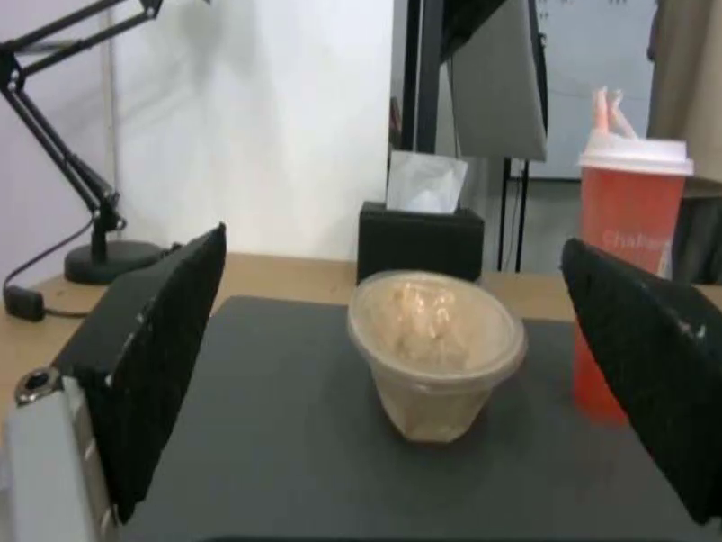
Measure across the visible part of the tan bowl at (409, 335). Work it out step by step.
Physical span ≈ 14.1 cm
Opposite edges: (355, 291), (489, 399)
Apparent span = √((489 − 355)² + (399 − 291)²) = 172 px
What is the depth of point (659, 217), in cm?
34.8
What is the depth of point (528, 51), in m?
1.65
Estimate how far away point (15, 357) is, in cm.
43.9
